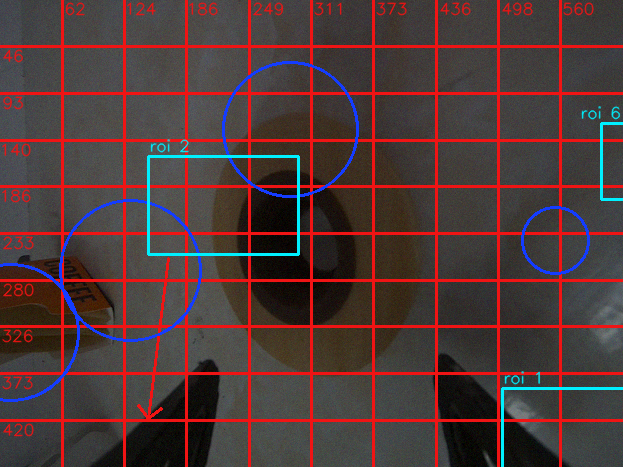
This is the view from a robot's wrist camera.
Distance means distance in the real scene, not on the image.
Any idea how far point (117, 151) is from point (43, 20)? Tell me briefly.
8.0 inches
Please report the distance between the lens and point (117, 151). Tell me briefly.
9.3 inches from the camera.
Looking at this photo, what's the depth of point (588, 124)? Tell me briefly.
Maybe 2.8 inches.
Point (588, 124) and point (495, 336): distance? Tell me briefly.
Close to 2.8 inches.
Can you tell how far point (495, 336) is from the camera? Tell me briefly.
The depth is 3.7 inches.
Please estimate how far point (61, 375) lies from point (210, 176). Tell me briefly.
The distance is about 20.1 inches.
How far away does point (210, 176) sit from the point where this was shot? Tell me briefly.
Roughly 6.7 inches from the viewpoint.
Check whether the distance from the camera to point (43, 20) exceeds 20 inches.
Nope.
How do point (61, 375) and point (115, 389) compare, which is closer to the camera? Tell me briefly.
Point (115, 389), by the look of it.
